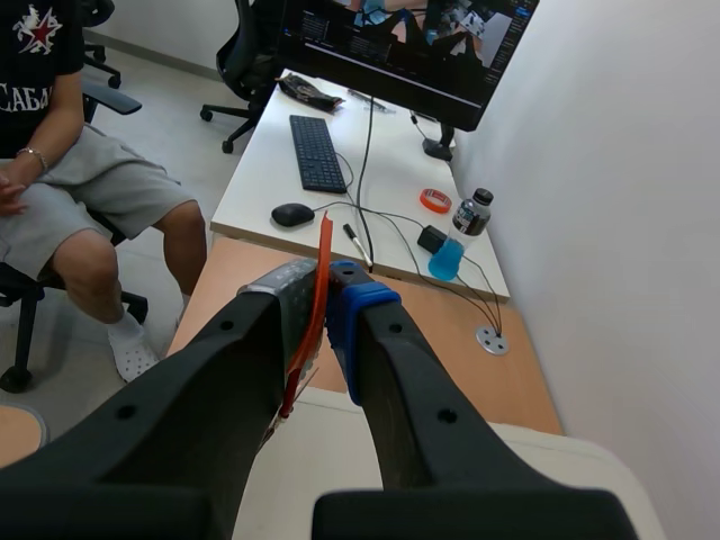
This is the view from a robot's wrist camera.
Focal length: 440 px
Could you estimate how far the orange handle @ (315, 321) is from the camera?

about 12 cm

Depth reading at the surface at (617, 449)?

about 68 cm

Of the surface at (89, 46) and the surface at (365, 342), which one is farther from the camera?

the surface at (89, 46)

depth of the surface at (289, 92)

about 145 cm

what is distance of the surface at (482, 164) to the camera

about 139 cm

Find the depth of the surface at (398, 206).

about 115 cm

